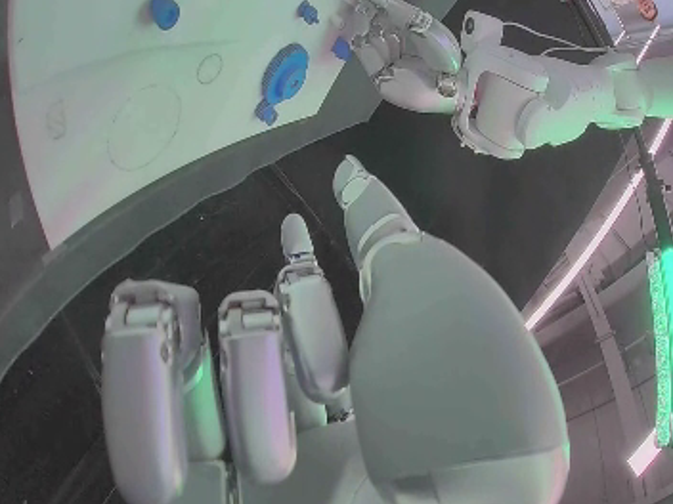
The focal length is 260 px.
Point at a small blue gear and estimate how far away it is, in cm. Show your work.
Location: (287, 71)
Opposite edges: (271, 104), (300, 46)
Size in pixels = sqrt((300 - 271)**2 + (104 - 46)**2) = 65 px
Actual size ~ 5.9 cm
Depth = focal length * actual size / size in pixels = 260 * 5.9 / 65 = 23.6 cm
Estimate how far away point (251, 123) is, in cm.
27.1
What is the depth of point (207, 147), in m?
0.229
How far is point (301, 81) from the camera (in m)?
0.259
